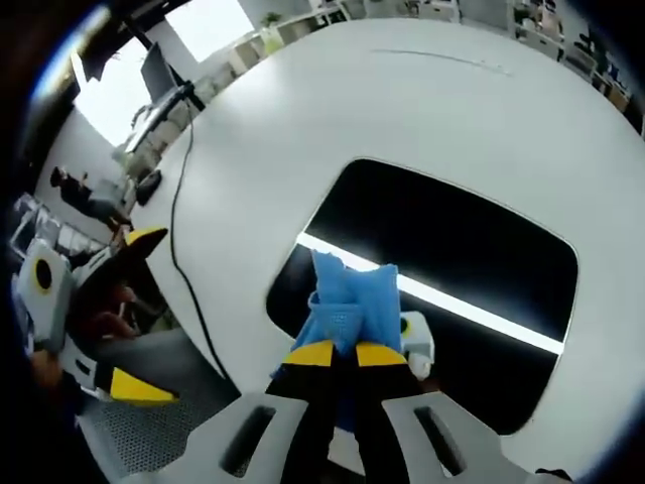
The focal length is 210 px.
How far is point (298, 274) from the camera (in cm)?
16.2
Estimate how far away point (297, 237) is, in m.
0.17
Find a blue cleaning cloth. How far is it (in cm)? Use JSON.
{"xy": [355, 307], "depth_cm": 10.4}
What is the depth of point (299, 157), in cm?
21.6
